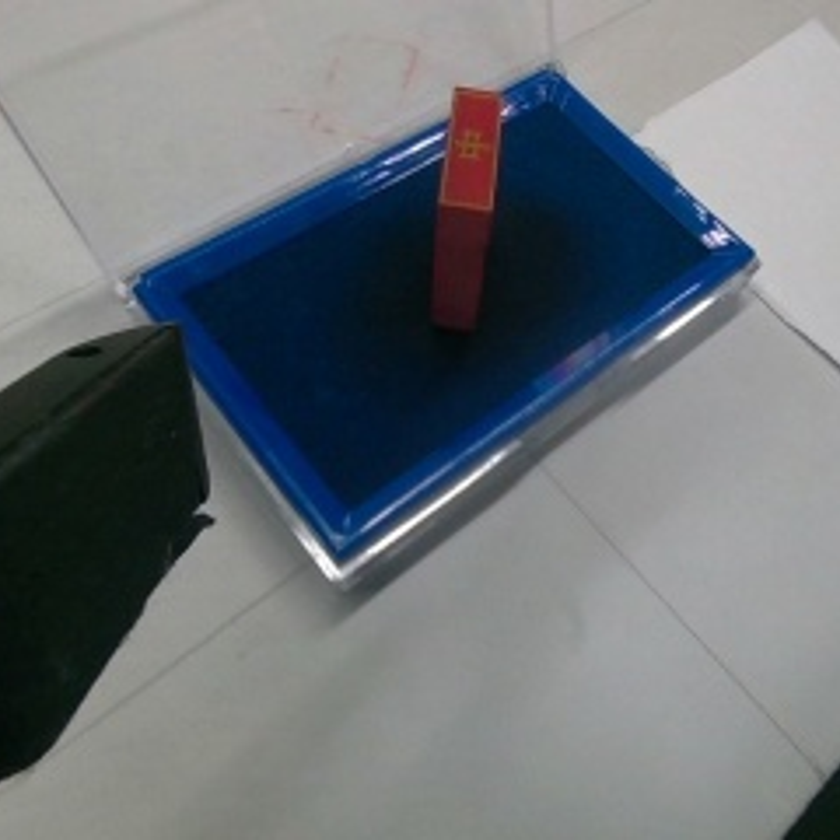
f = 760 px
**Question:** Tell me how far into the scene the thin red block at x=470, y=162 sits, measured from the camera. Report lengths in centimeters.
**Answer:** 14.6 cm

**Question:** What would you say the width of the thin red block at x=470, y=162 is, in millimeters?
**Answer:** 11 mm

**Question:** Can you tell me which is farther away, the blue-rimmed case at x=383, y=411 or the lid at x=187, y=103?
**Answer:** the lid

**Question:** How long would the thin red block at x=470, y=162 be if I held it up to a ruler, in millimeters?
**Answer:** 50 mm

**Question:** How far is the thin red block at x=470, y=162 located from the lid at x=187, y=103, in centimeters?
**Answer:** 12.0 cm

